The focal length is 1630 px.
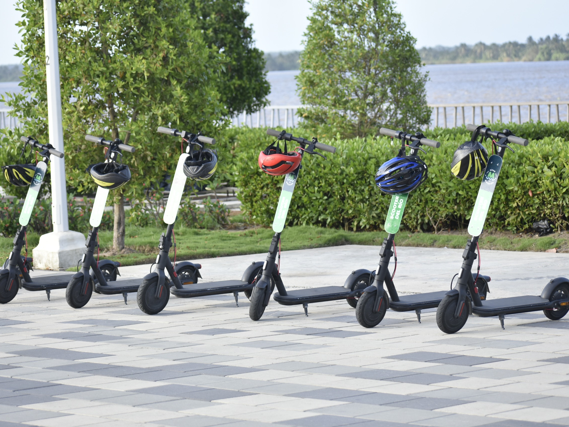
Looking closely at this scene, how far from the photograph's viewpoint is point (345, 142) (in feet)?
74.0

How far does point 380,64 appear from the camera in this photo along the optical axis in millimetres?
24928

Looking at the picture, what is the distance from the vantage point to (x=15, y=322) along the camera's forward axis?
43.9 ft

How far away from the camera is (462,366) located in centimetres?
1000

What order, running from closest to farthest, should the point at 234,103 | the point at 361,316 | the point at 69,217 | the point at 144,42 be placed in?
the point at 361,316 < the point at 144,42 < the point at 69,217 < the point at 234,103

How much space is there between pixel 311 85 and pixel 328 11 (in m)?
1.23

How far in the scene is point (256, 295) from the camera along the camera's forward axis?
12812mm

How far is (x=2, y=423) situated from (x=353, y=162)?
13987mm

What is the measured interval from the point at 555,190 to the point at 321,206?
444 centimetres

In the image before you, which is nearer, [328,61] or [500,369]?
[500,369]

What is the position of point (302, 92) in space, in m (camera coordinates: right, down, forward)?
(0.30, -1.93, 26.03)

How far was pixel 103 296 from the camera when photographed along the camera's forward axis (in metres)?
15.8

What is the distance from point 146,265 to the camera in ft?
61.6

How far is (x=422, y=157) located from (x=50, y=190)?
797 cm

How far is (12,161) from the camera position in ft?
86.6

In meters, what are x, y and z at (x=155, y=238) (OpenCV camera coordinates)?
(-1.72, 0.33, 21.82)

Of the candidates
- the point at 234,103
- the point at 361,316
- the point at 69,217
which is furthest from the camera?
the point at 234,103

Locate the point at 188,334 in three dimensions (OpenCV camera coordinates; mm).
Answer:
(-721, 907, 12208)

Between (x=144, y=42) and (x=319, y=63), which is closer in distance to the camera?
(x=144, y=42)

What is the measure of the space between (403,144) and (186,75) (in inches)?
279

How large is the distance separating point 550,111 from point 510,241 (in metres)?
18.5

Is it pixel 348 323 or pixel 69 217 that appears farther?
pixel 69 217

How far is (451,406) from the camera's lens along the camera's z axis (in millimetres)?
8379
